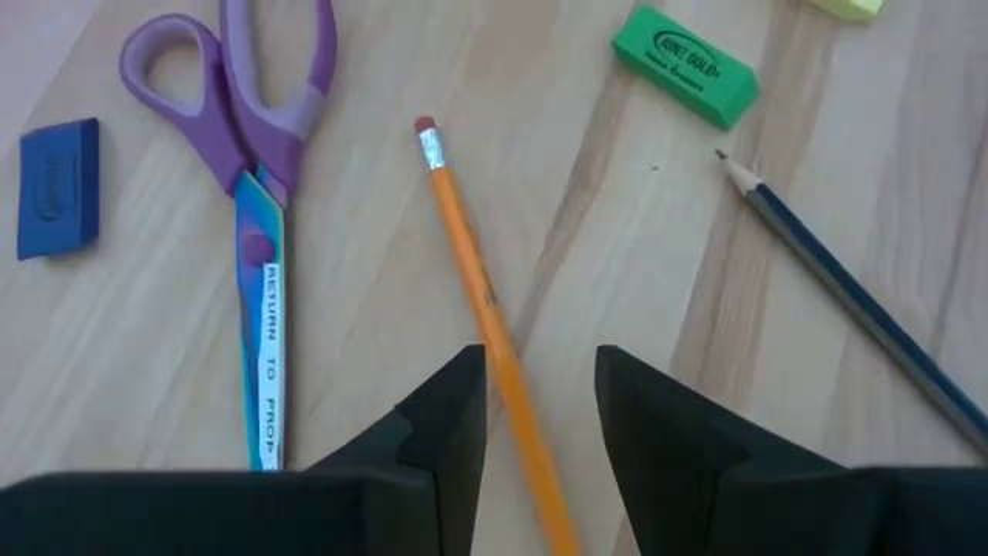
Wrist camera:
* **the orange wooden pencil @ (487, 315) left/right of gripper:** Left
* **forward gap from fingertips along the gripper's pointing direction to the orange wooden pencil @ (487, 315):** 39 mm
